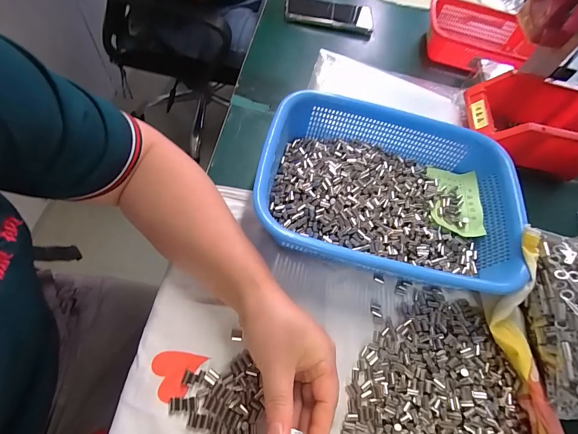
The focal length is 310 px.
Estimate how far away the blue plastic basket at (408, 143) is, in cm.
35.9
